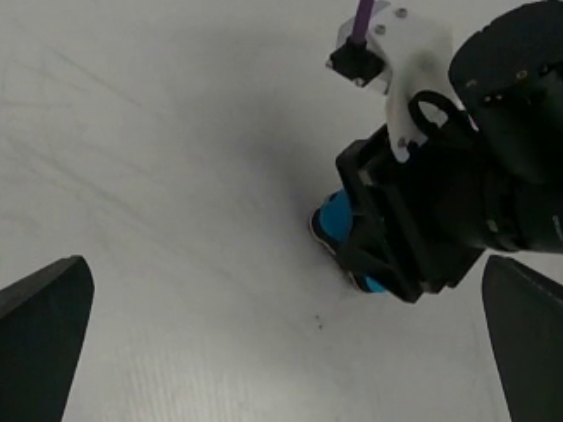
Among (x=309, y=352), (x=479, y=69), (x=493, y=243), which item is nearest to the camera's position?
(x=479, y=69)

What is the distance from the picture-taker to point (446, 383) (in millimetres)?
490

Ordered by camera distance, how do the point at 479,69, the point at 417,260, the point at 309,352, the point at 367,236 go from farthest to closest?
the point at 309,352, the point at 367,236, the point at 417,260, the point at 479,69

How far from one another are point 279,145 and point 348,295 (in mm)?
120

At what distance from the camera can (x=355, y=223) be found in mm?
413

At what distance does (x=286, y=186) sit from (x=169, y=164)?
3.39 inches

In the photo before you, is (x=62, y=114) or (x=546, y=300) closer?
(x=546, y=300)

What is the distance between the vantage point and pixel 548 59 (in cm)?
24.0

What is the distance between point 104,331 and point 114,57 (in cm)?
18.9

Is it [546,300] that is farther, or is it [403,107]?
[403,107]

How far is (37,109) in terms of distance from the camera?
1.411 ft

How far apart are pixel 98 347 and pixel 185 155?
0.457 feet

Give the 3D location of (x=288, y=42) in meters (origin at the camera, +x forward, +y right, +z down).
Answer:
(0.524, 0.002, -0.132)

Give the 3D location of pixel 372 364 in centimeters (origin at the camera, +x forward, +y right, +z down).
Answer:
(47.1, 6.1, 10.8)

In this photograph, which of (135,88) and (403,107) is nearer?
(403,107)

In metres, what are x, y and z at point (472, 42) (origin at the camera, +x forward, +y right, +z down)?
(0.277, 0.079, -0.070)

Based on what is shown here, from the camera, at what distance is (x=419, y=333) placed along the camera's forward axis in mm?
493

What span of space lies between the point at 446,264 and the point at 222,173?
0.574ft

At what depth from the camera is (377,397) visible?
1.526ft

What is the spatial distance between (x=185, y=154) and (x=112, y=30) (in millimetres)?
103

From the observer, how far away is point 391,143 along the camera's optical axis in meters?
0.351

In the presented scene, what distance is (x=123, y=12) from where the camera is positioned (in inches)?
18.73

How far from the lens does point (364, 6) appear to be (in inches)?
13.06
